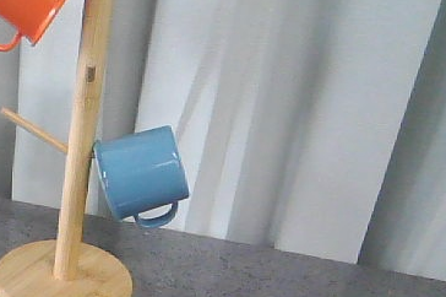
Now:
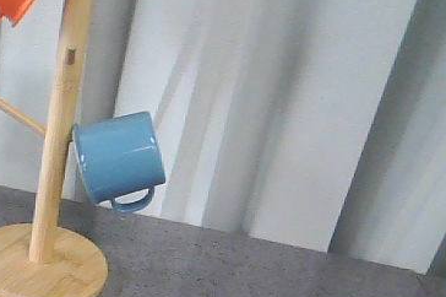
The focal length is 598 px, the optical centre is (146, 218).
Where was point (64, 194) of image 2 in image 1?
[87, 210]
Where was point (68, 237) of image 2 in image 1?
[92, 253]
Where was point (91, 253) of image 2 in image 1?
[115, 269]
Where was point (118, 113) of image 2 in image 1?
[139, 128]
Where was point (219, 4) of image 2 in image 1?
[240, 16]
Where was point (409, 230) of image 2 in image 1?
[441, 239]
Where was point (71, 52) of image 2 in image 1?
[91, 69]
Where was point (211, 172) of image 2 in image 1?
[235, 185]
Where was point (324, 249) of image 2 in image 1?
[353, 261]
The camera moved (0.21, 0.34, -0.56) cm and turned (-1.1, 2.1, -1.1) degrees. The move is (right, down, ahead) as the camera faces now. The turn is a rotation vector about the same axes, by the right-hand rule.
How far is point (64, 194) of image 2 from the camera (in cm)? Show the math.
Match in image 1: (87, 210)
Lens distortion: small
With the camera's turn undone = (87, 210) rotated by (1.1, -2.1, 1.1) degrees = (65, 197)
Shift in y = 197 − 194 = 3 px, too small to triangulate
Depth by eye ≈ 71.2 cm
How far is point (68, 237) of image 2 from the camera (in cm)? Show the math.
Match in image 1: (92, 253)
Lens distortion: small
With the camera's turn undone = (92, 253) rotated by (1.1, -2.1, 1.1) degrees = (69, 240)
Shift in y = 240 − 237 = 3 px, too small to triangulate
Depth by eye ≈ 60.9 cm
